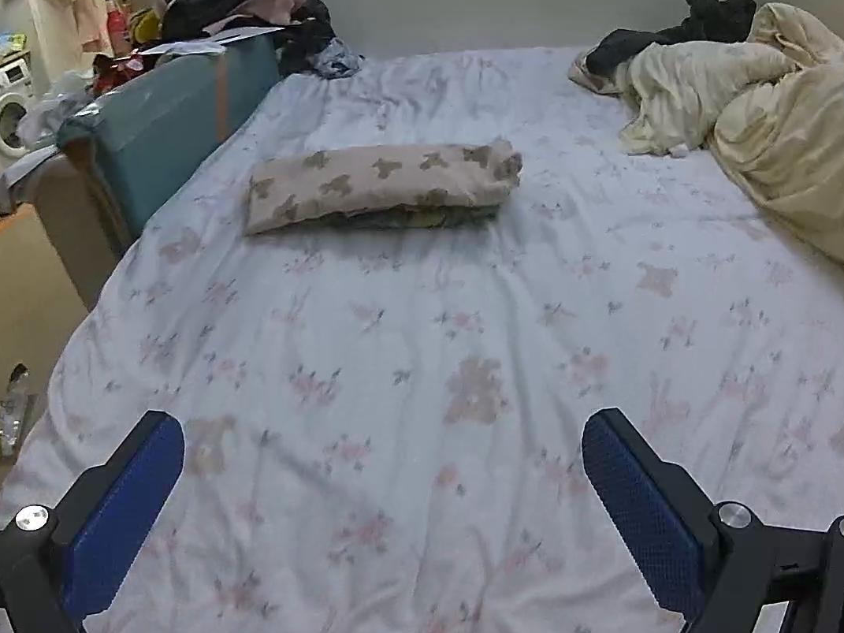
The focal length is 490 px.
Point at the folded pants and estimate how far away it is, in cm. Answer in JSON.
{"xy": [383, 187], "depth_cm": 59.1}
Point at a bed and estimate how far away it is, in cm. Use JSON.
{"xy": [481, 305], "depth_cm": 49.2}
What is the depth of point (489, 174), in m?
0.602
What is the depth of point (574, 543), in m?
0.280
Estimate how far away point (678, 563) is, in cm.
6.0
